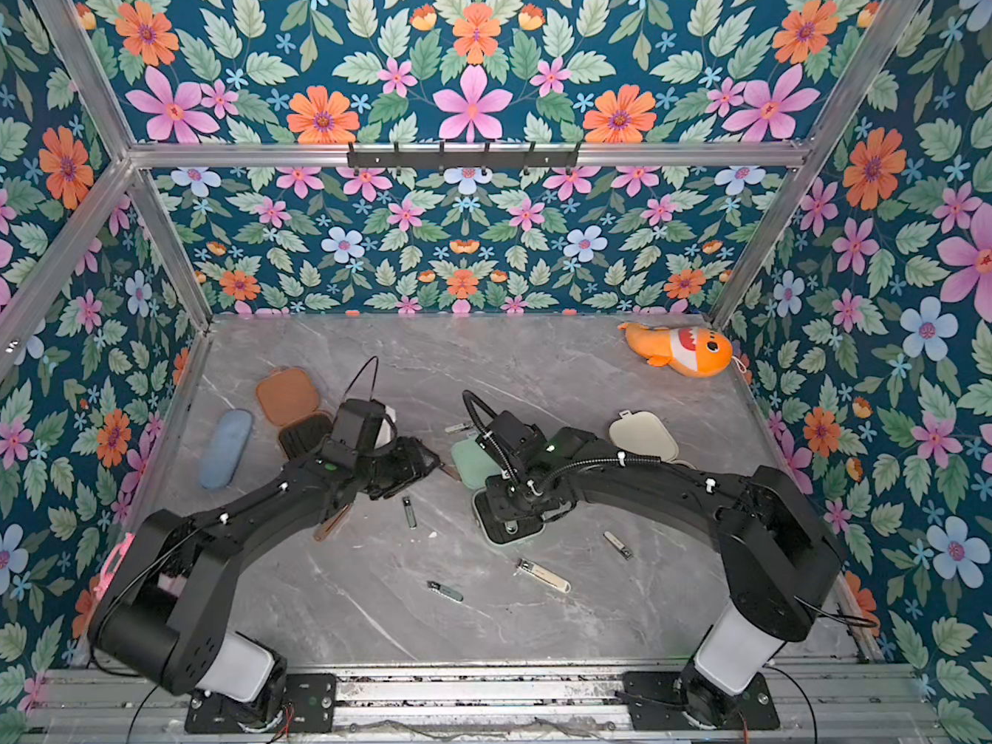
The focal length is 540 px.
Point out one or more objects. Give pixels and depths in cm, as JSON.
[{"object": "small green nail clipper", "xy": [447, 591], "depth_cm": 85.1}, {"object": "aluminium base rail", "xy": [61, 702], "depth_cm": 76.9}, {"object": "small silver nail clipper", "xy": [619, 544], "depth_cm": 89.2}, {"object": "orange clownfish plush toy", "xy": [690, 349], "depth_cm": 105.7}, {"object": "cream large nail clipper", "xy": [528, 567], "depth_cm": 86.7}, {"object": "black hook rail", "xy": [441, 159], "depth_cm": 94.0}]
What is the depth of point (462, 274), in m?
1.174
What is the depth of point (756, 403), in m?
1.138
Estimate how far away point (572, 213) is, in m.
1.068
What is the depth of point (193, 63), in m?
0.839
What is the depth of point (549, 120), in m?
0.923
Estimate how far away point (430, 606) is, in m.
0.844
